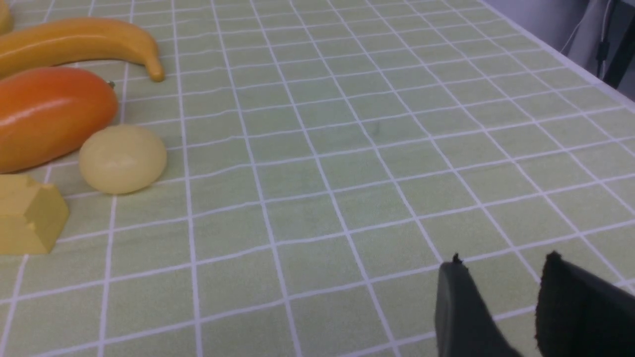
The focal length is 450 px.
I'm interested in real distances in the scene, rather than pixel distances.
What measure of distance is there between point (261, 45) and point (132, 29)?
0.414 ft

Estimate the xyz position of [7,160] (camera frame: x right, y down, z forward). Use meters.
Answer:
(-0.220, -0.018, 0.310)

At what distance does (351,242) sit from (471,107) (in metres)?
0.19

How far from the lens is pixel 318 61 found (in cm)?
45.6

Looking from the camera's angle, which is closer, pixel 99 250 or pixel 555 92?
pixel 99 250

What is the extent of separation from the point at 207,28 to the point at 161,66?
11.0cm

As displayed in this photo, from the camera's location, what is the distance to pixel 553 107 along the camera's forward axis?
40.1 centimetres

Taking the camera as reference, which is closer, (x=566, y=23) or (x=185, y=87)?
(x=185, y=87)

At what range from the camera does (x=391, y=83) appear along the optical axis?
428 mm

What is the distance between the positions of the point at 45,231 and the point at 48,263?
1.9 cm

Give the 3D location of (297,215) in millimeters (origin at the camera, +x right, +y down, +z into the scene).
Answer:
(-20, 20, 300)

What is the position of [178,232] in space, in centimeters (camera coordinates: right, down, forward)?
(-9.5, 3.0, 28.8)

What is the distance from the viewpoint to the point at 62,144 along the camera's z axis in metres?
0.33

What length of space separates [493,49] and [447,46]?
0.05 meters

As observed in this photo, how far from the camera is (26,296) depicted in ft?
0.83

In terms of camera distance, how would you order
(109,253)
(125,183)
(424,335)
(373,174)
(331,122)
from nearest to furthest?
(424,335) → (109,253) → (125,183) → (373,174) → (331,122)

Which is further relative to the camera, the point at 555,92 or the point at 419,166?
the point at 555,92

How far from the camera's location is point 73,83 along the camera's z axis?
1.067 ft

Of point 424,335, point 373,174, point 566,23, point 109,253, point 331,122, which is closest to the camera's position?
point 424,335

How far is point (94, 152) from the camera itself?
29.3 centimetres

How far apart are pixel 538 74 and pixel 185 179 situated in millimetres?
346

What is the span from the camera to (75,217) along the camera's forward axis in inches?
11.68

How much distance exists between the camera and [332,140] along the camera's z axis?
14.17 inches
